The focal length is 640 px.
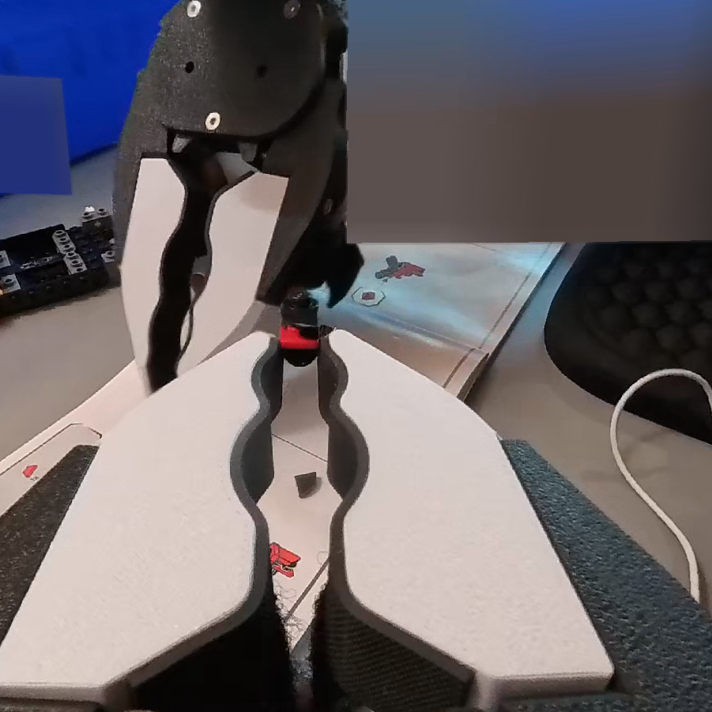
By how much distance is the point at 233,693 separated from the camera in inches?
2.77

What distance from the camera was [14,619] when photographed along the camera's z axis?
0.216ft

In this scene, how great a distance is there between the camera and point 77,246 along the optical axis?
31.9cm

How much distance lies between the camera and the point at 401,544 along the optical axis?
7.9 cm

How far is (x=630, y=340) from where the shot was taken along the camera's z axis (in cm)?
27.6

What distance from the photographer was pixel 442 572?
0.246 feet

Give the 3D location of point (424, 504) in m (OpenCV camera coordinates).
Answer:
(0.008, 0.020, 0.084)

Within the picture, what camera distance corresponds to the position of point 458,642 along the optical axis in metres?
0.067

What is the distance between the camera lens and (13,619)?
0.066 m

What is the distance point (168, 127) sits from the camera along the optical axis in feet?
0.728

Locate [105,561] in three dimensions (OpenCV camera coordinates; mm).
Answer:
(-31, 25, 73)

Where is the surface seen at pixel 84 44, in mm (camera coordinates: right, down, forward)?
(-162, -181, 369)
